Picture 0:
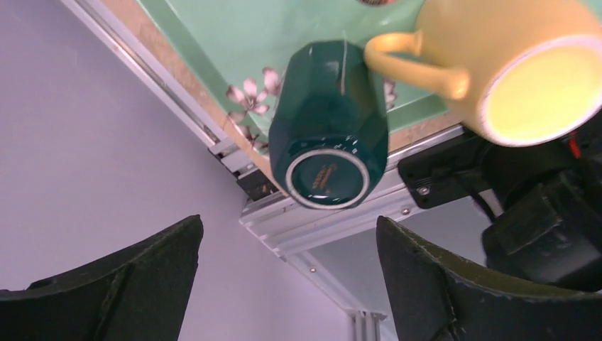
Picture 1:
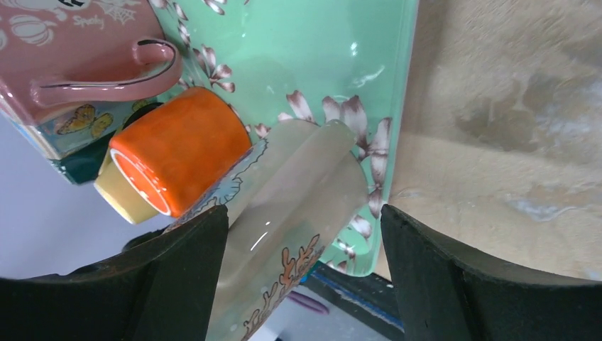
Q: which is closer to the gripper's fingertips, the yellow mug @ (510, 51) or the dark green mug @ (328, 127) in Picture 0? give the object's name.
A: The dark green mug
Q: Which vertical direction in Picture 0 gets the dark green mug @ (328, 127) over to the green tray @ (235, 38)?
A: Up
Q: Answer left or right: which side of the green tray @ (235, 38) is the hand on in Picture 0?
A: Right
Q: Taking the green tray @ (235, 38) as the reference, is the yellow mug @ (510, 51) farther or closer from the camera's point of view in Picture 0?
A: Closer
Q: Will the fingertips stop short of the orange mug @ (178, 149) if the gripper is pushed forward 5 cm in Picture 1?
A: Yes
